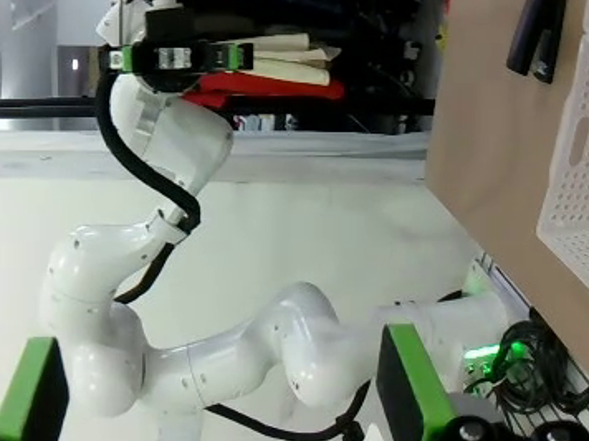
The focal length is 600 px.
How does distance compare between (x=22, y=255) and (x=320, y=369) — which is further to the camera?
(x=22, y=255)

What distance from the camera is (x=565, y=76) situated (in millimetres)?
643

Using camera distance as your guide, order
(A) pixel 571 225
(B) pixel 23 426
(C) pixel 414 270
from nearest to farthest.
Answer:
(B) pixel 23 426
(A) pixel 571 225
(C) pixel 414 270

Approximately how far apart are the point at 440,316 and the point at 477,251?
1.325m

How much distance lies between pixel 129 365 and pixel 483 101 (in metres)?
0.633

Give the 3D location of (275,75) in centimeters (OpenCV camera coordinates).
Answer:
(-5.7, -47.4, 192.1)

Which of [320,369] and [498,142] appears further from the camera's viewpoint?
[320,369]

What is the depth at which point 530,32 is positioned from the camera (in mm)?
634

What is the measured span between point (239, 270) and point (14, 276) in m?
0.772

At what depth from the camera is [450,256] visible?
2.218 meters

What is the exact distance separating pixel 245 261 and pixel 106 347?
121.6 centimetres

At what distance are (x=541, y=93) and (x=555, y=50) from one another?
2.35 inches

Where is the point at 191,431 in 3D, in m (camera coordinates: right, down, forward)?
(-0.381, 0.827, 2.210)

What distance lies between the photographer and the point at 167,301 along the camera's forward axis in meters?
2.005

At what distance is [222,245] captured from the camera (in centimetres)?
197.4

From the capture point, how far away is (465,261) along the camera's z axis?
2.245 meters

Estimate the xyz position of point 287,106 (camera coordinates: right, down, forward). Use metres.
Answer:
(-0.023, -0.407, 2.122)

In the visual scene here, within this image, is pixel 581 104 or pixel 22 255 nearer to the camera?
pixel 581 104

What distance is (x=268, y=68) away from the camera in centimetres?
191.5

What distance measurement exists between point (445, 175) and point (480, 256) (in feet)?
0.758

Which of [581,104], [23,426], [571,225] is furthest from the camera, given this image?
[571,225]

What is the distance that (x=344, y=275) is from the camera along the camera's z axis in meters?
2.129

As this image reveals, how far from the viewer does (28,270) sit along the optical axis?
187.5 cm
